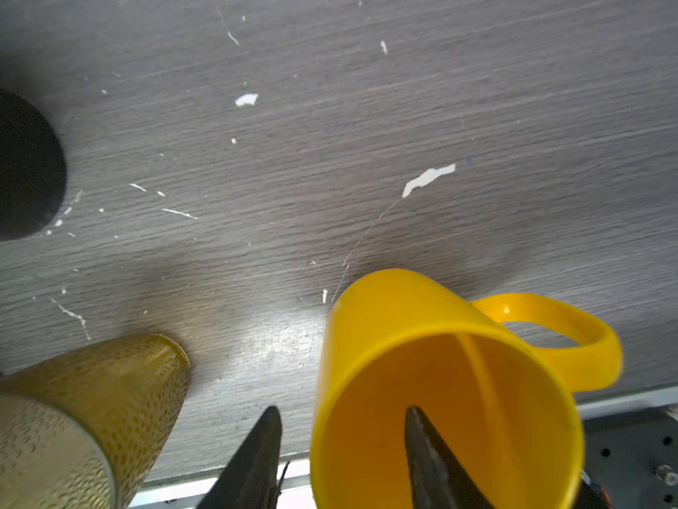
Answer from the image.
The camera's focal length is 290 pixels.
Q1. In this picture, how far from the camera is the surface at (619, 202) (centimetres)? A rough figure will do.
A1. Looks like 16 cm.

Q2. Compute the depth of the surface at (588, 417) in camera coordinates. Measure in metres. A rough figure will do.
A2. Somewhere near 0.18 m.

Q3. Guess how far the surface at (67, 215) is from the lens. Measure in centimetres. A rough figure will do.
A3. 17 cm.

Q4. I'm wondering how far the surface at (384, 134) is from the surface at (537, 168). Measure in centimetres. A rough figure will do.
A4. It's about 9 cm.

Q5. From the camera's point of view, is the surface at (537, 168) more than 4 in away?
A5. Yes

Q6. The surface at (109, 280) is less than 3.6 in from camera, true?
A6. No

